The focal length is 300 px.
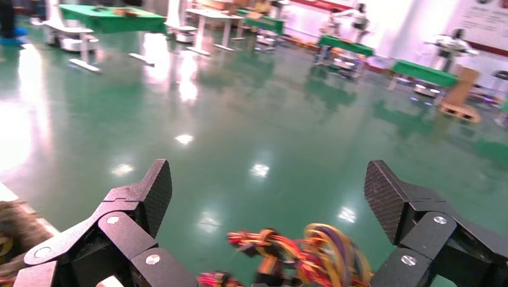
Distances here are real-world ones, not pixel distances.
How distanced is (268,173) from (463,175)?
176.2cm

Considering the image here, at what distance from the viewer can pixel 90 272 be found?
9.0 cm

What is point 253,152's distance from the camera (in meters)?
2.319

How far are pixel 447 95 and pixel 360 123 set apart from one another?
80.10 inches

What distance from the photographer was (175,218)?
160.1 centimetres

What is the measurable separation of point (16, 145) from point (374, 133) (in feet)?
9.720

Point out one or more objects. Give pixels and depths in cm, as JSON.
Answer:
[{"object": "green floor", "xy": [230, 118], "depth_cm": 274.4}]

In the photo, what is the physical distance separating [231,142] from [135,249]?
232.3 centimetres

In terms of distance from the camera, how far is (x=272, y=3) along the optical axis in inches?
215.45

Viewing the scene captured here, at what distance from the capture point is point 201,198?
1775mm

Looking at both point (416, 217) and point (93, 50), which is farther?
point (93, 50)

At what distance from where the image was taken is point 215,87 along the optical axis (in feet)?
10.958

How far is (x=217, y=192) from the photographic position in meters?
1.849

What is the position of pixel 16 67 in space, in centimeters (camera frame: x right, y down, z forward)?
(-234.1, -74.8, 288.3)

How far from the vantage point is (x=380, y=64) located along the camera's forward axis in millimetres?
5398

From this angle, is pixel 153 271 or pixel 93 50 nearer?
pixel 153 271

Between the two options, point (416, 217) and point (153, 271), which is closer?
point (153, 271)

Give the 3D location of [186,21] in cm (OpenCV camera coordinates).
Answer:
(-113.4, -204.5, 499.4)
